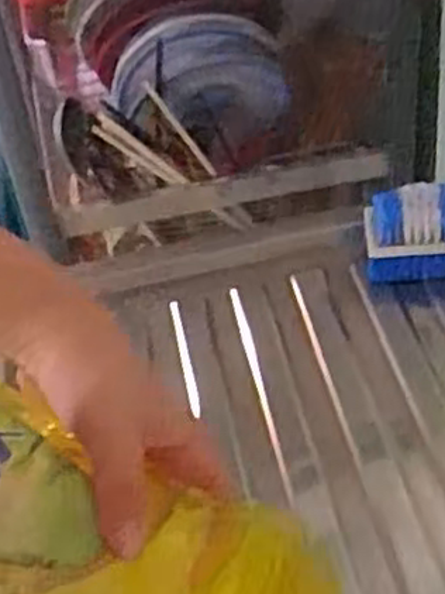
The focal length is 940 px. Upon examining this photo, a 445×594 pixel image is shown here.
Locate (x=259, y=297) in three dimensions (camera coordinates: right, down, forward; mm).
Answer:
(25, 0, 622)

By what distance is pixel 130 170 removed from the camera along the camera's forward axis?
89.5cm

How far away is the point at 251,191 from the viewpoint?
0.925 metres

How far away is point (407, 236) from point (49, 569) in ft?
1.153

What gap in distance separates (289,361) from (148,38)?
1.482 feet

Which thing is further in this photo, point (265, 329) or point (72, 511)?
point (265, 329)

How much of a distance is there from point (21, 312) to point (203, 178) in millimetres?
588

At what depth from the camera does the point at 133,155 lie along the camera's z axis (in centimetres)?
88.9

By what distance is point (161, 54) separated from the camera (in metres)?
0.939

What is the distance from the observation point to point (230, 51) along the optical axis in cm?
92.9

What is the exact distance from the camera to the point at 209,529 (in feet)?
1.127

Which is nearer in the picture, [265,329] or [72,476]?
[72,476]

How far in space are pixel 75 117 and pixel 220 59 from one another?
15.6 cm

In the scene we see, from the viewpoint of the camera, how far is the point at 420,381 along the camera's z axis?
1.849ft

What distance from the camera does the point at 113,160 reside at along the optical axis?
88.9 centimetres

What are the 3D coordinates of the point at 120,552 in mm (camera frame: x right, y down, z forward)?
(-35, 88, 322)

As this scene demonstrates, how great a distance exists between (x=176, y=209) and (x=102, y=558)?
0.622 metres

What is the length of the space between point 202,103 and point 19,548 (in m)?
0.673

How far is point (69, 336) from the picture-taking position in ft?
1.141

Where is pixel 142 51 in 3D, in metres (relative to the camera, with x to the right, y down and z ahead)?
(-0.076, -0.234, 0.944)
